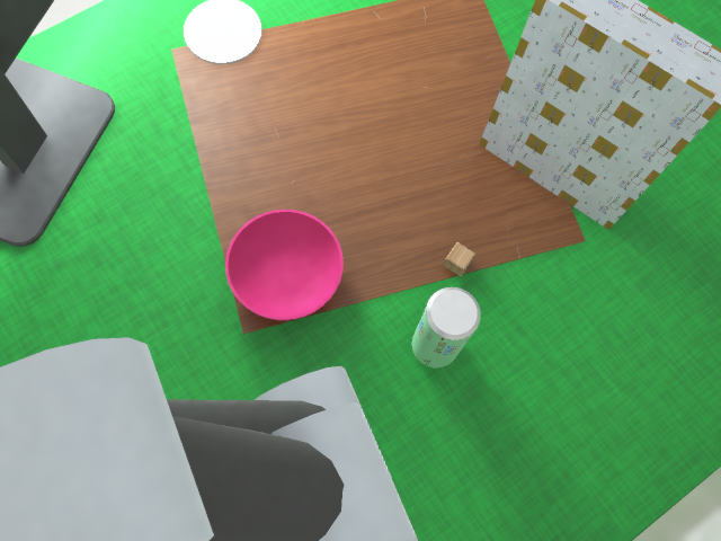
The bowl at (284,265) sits 863mm from the camera.
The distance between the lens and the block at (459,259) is 852mm.
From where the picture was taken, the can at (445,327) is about 713mm away.
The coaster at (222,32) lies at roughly 966mm from the camera.
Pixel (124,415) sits 325mm from the camera.
